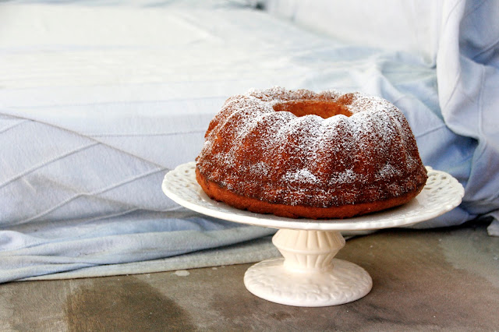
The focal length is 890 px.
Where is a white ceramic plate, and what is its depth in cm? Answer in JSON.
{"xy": [402, 215], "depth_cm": 86.6}
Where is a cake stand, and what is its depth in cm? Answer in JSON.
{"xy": [314, 239], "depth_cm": 93.9}
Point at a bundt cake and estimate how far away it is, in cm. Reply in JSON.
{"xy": [309, 154], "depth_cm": 85.6}
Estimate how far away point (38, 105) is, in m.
1.03
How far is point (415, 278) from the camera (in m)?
1.01
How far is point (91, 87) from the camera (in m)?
1.09
